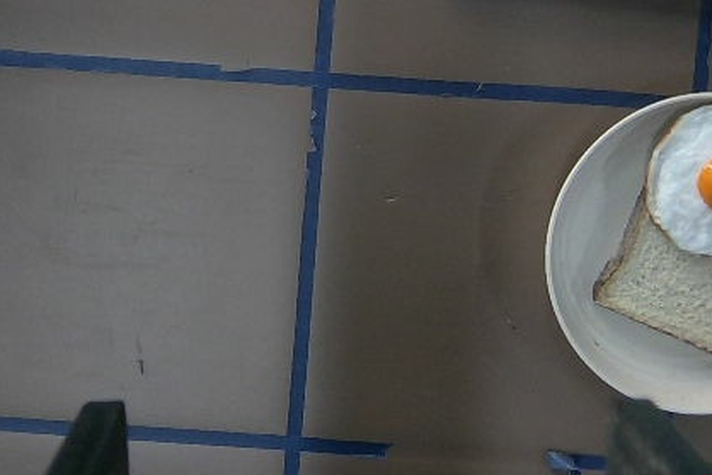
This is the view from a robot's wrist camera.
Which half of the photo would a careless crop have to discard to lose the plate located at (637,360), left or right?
Right.

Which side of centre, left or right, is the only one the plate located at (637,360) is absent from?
Left.

